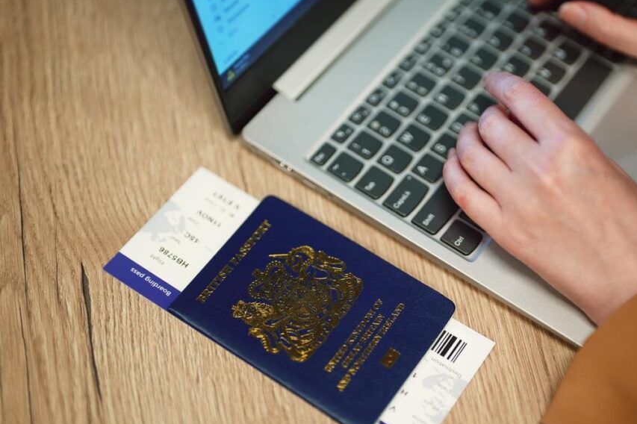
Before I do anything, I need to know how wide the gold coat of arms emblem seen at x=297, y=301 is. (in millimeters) 65 millimeters
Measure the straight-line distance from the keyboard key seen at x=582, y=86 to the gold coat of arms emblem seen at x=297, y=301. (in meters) 0.23 meters
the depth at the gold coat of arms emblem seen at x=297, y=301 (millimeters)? 596 millimeters
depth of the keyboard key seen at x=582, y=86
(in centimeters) 68 centimeters
